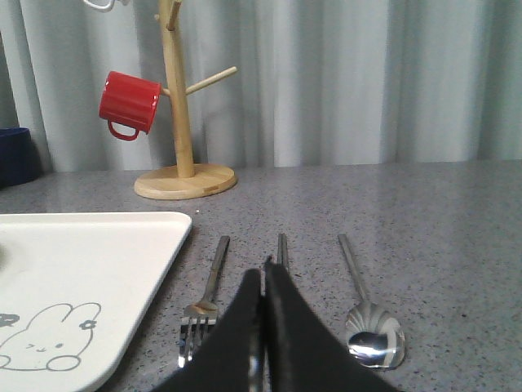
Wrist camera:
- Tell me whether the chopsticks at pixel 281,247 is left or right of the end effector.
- Right.
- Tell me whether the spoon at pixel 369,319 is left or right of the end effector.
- Right.
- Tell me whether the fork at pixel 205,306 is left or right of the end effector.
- Left.
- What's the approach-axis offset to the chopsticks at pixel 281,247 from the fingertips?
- About 249 mm.
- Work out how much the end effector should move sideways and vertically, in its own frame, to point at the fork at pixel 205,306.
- 41 mm left / 103 mm down.
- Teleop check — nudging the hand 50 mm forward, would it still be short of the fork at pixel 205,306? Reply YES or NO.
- YES.
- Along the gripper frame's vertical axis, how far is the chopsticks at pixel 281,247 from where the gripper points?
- 123 mm down.
